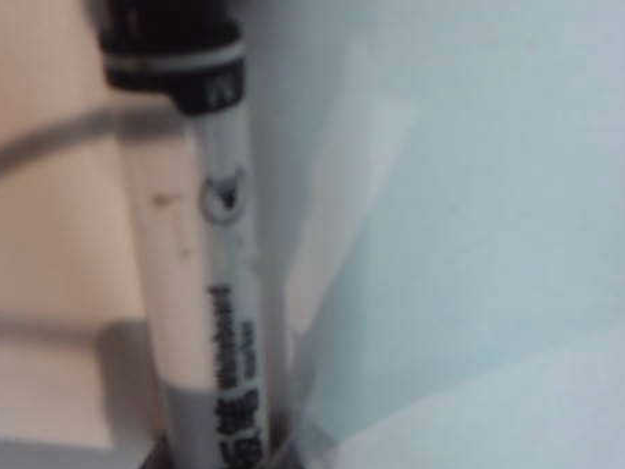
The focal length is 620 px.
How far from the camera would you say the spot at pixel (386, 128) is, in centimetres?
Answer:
7.8 cm.
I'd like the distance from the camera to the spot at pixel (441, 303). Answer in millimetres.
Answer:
90 mm.
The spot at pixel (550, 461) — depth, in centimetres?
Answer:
10.2 cm.
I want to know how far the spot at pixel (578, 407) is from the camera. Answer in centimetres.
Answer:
9.6 cm.
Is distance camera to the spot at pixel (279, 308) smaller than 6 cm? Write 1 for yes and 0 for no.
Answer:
0
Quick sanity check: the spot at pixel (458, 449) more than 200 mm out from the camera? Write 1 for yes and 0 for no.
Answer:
0
